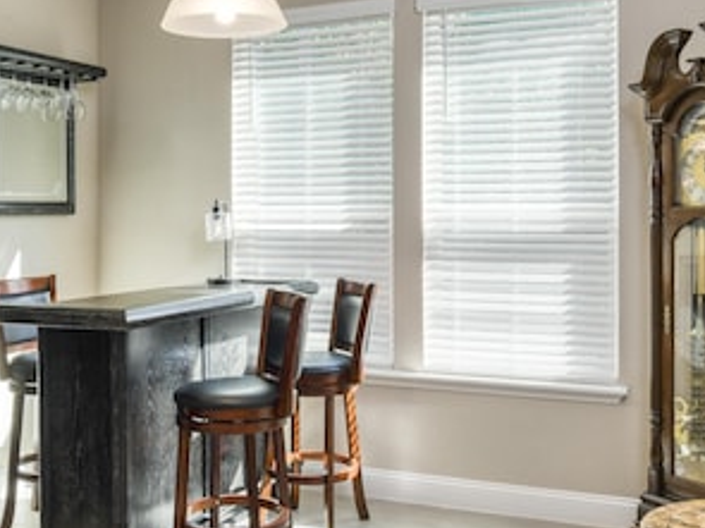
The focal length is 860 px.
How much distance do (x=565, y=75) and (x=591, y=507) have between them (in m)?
1.95

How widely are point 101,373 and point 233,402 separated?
1.68ft

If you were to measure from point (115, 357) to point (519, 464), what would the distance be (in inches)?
79.9

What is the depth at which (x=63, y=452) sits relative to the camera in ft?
10.3

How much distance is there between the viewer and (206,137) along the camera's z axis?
15.3ft

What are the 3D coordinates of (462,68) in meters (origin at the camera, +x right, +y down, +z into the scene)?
(0.52, -0.94, 4.12)

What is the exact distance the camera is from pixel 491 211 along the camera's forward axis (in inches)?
162

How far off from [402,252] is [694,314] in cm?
138

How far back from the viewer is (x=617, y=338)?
394cm

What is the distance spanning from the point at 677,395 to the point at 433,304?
1.18m

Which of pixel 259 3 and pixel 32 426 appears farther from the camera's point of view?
pixel 32 426

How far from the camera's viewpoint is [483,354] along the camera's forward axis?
416cm

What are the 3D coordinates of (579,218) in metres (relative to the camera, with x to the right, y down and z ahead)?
(1.02, -0.21, 3.97)

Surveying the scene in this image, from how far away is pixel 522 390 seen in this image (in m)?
4.05

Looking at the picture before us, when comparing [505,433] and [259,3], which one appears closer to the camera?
[259,3]

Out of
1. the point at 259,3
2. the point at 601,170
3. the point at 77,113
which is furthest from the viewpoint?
the point at 77,113

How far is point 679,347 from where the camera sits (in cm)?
350

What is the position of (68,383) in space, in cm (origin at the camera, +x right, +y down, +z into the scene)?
(-105, 44, 312)

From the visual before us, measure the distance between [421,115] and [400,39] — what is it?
39cm

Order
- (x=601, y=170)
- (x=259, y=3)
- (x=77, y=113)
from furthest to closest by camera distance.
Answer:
(x=77, y=113)
(x=601, y=170)
(x=259, y=3)

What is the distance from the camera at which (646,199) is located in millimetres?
3846

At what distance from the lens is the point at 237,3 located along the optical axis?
9.01ft

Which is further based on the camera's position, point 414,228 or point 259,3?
point 414,228
